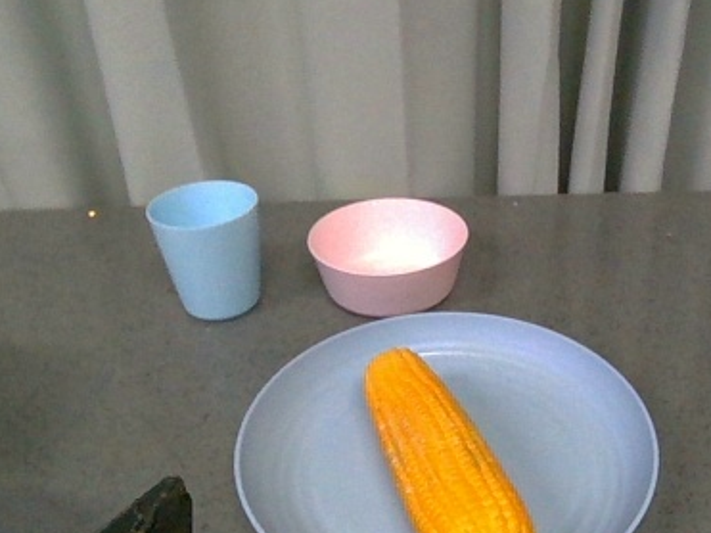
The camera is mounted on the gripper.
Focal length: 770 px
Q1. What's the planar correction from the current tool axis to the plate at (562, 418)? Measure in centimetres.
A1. Right: 6.3 cm and down: 20.7 cm

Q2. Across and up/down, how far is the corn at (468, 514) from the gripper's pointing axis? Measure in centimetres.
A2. Right: 0.4 cm and down: 17.8 cm

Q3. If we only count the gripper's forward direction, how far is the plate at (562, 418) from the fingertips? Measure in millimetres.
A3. 290 mm

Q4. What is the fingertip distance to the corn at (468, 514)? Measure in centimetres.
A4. 25.3 cm

